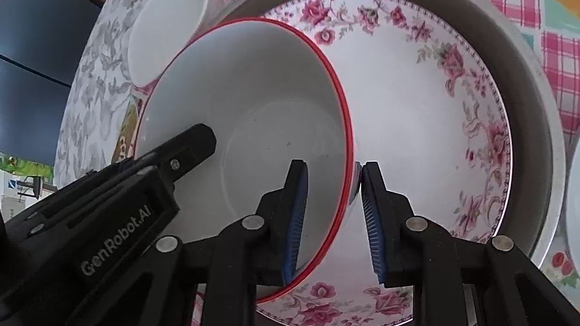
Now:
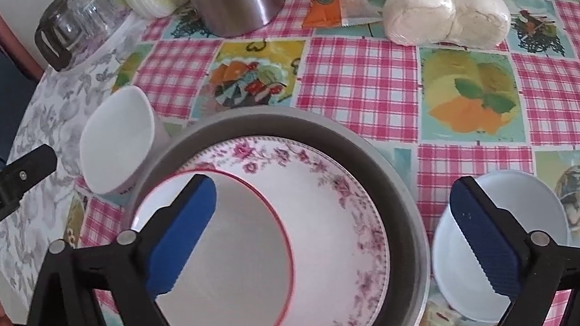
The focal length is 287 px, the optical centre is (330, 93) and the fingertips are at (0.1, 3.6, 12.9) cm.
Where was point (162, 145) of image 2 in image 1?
[215, 13]
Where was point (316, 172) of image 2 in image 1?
[415, 41]
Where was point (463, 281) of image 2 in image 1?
out of view
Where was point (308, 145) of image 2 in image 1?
out of view
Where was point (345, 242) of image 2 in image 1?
[449, 149]
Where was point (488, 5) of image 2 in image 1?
out of view
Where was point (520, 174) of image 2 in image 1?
out of view
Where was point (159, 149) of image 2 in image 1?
[212, 18]
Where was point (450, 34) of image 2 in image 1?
out of view
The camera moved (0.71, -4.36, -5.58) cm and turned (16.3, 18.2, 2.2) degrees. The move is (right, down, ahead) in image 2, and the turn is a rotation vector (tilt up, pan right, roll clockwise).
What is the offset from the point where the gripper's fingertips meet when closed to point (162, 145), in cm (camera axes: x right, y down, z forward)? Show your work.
Match in image 1: (215, 13)
Lens distortion: too large to triangulate
Depth ≈ 23.2 cm
Right of the camera ≈ -15.7 cm
Down from the camera ≈ 4.9 cm
From the fingertips = (right, down, depth) - fingertips = (-15.7, 4.9, 23.2) - (0.1, 3.6, 12.9) = (-15.8, 1.3, 10.3) cm
Between the fingers? no
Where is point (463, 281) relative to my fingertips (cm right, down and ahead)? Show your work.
Match in image 1: out of view, so can't triangulate
Depth ≈ 16.2 cm
Right of the camera ≈ 9.8 cm
Down from the camera ≈ 13.9 cm
From the fingertips = (right, down, depth) - fingertips = (9.8, 13.9, 16.2) - (0.1, 3.6, 12.9) = (9.7, 10.3, 3.3) cm
Between the fingers? no
